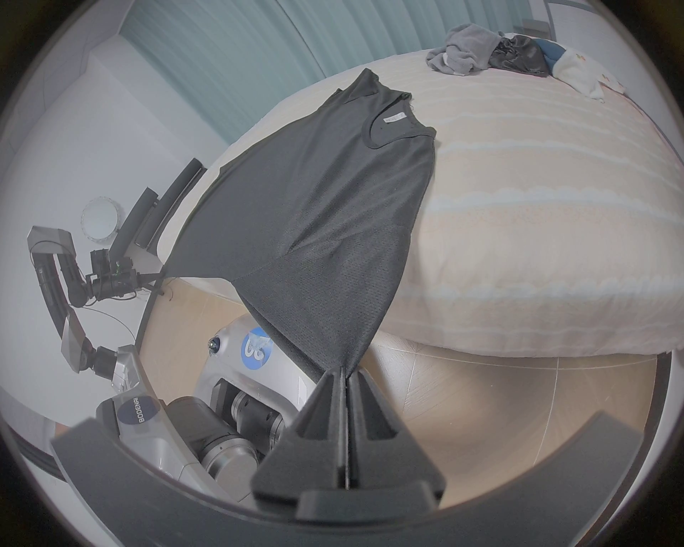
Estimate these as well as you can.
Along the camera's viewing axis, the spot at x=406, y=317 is 19 centimeters out.
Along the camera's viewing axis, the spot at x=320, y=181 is 21 centimeters out.
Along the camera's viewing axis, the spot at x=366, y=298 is 12 centimeters out.
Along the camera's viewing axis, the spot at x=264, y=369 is 32 centimeters out.
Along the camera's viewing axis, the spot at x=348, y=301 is 12 centimeters out.
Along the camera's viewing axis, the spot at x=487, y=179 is 12 centimeters out.
